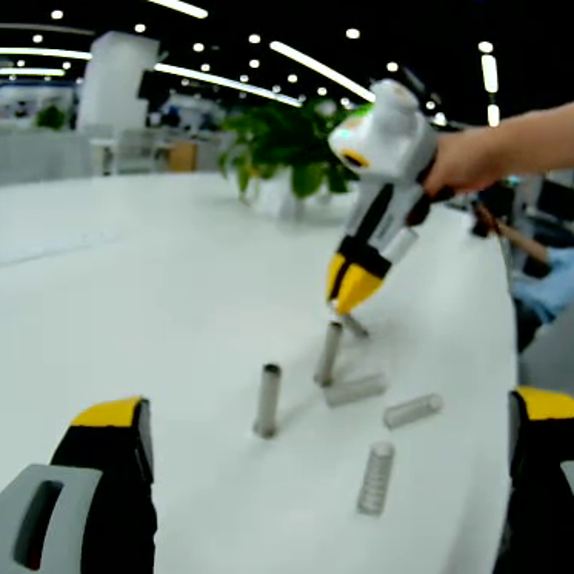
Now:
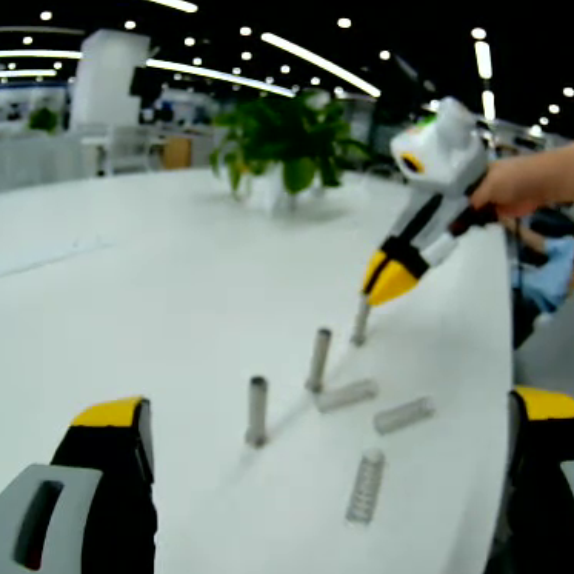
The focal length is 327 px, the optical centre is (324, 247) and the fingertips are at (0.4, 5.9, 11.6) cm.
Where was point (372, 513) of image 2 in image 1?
[382, 505]
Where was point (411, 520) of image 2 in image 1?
[420, 513]
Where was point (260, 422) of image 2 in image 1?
[271, 411]
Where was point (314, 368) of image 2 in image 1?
[324, 361]
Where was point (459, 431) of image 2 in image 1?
[464, 428]
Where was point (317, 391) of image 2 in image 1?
[326, 385]
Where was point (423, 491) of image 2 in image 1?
[432, 485]
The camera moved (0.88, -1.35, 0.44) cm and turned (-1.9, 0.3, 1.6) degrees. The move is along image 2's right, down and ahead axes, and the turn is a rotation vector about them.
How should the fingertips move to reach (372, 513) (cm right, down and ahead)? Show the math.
Match in image 1: (382, 505)
Lens distortion: too large to triangulate
Estimated depth ≈ 15.0 cm
Right of the camera ≈ 3.0 cm
Down from the camera ≈ 16.3 cm
Offset = (right, down, depth) − fingertips = (3.0, 16.3, 15.0) − (0.4, 5.9, 11.6) = (2.6, 10.4, 3.4) cm
Would the fingertips close on that exact spot? no
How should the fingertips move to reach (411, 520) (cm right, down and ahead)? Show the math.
Match in image 1: (420, 513)
Lens distortion: too large to triangulate
Estimated depth ≈ 14.4 cm
Right of the camera ≈ 5.4 cm
Down from the camera ≈ 16.9 cm
Offset = (right, down, depth) − fingertips = (5.4, 16.9, 14.4) − (0.4, 5.9, 11.6) = (5.0, 11.0, 2.8) cm
Would the fingertips close on that exact spot? no
